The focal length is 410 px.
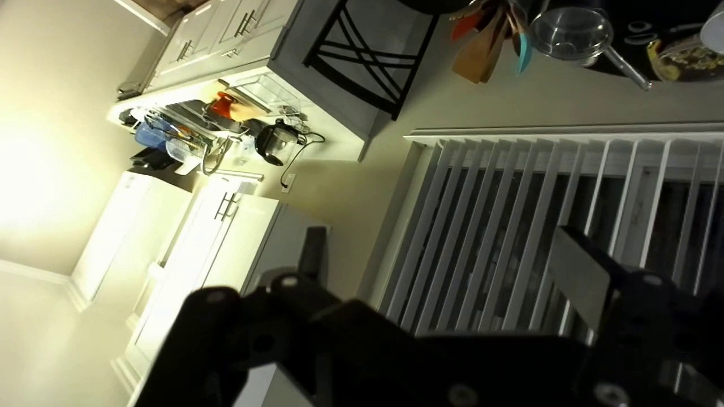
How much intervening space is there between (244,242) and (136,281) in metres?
1.94

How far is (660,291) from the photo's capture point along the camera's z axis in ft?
0.37

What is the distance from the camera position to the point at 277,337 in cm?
11.5

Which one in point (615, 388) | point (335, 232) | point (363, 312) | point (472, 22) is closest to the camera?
point (615, 388)

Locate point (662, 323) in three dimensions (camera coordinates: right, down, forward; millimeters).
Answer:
(67, 27, 93)

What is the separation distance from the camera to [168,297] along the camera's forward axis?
7.653ft

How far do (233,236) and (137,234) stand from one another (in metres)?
1.74

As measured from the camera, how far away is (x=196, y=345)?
9.0 centimetres

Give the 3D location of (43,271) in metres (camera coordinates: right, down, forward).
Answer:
(-2.647, 0.552, 3.431)

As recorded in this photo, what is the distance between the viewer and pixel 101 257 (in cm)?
338.6

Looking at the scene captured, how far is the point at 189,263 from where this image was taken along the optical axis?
7.676 feet

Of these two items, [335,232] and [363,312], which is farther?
[335,232]

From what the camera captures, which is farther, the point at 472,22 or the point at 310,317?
the point at 472,22

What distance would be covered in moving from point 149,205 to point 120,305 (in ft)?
2.72

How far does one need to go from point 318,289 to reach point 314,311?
13mm

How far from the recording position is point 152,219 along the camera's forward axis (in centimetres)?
345.5

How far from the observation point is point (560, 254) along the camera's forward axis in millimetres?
160

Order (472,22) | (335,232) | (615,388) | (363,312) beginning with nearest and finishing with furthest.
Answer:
(615,388)
(363,312)
(472,22)
(335,232)

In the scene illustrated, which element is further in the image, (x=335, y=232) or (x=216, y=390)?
(x=335, y=232)

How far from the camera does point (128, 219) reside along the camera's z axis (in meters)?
3.34

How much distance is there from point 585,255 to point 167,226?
383.2 cm

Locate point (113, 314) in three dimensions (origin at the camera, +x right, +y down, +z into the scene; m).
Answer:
(-1.976, 0.860, 3.272)
